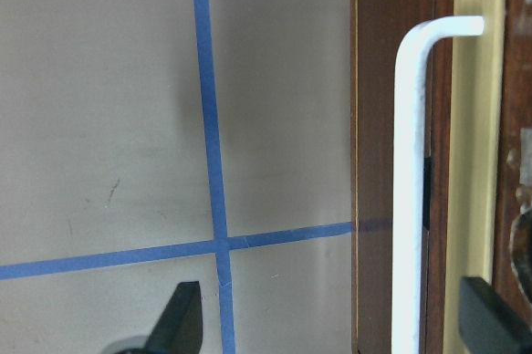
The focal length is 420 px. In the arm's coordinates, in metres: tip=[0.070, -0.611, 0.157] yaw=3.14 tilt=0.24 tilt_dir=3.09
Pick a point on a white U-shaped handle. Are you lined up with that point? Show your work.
White U-shaped handle: at (416, 44)
Going straight down, the gripper lands at: (261, 188)
Offset right in the image ≈ 0.037 m
Offset up in the image ≈ 0.091 m
Image right, in the arm's axes = (cos(yaw), sin(yaw)) = (cos(3.14), sin(3.14)) = (-1.000, 0.002)
Image up, in the arm's axes = (-sin(yaw), cos(yaw)) = (-0.002, -1.000)
Move = offset right × image right + offset up × image up = 0.037 × (-1.000, 0.002) + 0.091 × (-0.002, -1.000) = (-0.037, -0.091) m
Target = tip + move = (0.070, -0.611) + (-0.037, -0.091) = (0.033, -0.702) m
Distance to move = √((-0.037)² + (-0.091)²) = 0.098 m
Lined up (within 0.02 m)? 0.098 ≥ 0.02, so no
